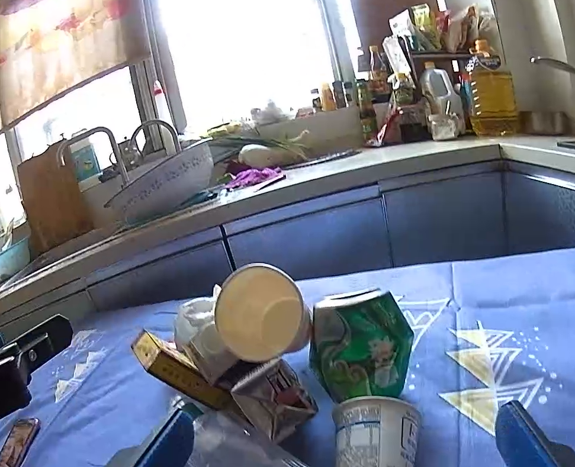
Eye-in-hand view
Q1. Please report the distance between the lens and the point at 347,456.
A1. 20 centimeters

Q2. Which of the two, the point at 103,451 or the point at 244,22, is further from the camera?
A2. the point at 244,22

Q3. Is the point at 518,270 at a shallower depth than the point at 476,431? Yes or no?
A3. no

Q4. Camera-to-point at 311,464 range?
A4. 25 centimeters

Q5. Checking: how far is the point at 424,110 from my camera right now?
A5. 115 centimeters

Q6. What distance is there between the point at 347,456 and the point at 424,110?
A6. 119 centimeters

